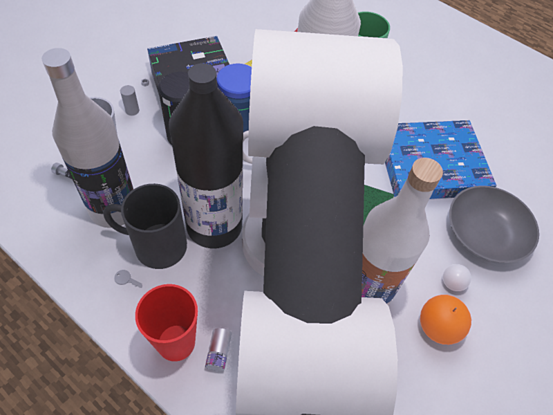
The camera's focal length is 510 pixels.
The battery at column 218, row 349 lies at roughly 26.5 in from the camera.
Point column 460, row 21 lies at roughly 44.0 in from the camera.
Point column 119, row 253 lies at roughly 30.2 in from the camera.
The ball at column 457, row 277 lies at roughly 29.1 in from the camera.
